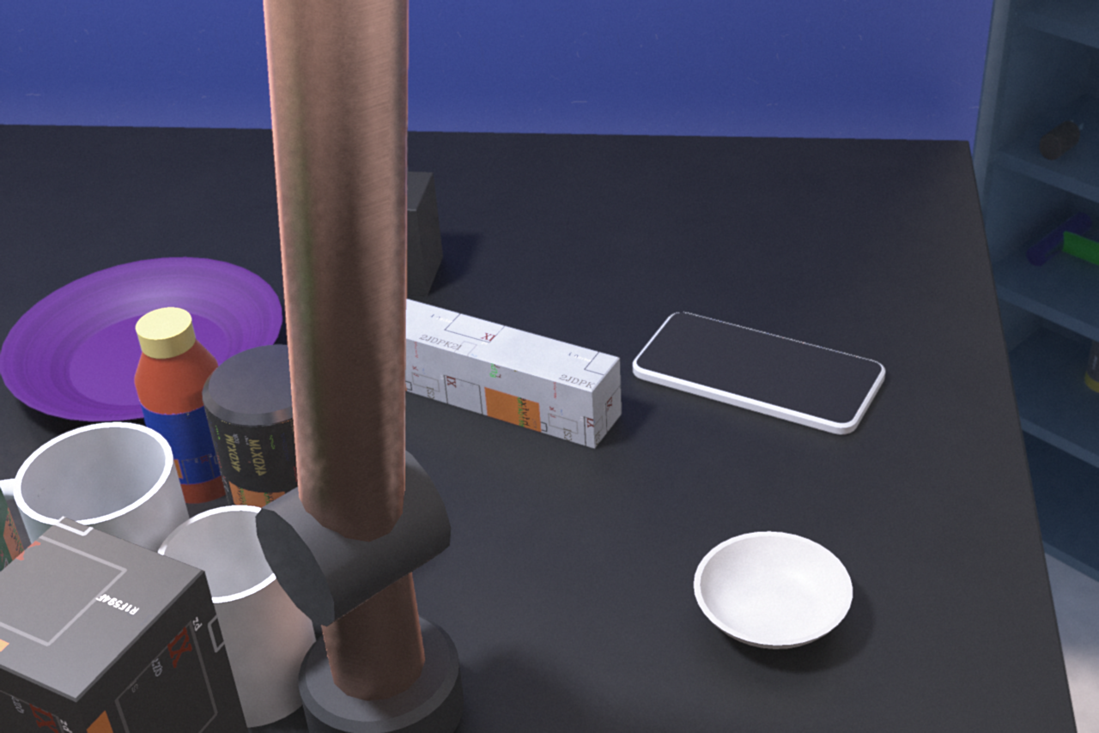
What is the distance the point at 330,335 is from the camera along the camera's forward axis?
1.788ft

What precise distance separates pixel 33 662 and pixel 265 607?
0.660ft

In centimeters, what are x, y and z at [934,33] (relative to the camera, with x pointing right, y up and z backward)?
(30.0, 25.9, -115.6)

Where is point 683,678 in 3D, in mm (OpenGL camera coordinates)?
(67, -156, -742)

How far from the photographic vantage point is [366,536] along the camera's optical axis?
0.630 meters

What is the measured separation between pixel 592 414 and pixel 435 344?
109mm

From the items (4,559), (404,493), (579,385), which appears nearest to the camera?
(4,559)

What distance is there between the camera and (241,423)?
0.734 metres

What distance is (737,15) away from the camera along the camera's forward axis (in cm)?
116.8

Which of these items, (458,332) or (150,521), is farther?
(458,332)

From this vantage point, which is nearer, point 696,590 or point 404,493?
point 404,493

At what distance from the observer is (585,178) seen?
3.757 feet

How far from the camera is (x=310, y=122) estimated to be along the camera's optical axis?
479 millimetres

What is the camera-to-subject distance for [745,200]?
1.106 m

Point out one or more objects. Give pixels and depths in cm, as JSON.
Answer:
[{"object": "box", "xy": [512, 374], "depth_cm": 88.5}, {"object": "bowl", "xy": [773, 590], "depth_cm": 78.1}]

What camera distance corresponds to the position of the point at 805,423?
35.08 inches

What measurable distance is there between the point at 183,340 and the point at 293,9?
395 mm

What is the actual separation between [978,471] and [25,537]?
549mm
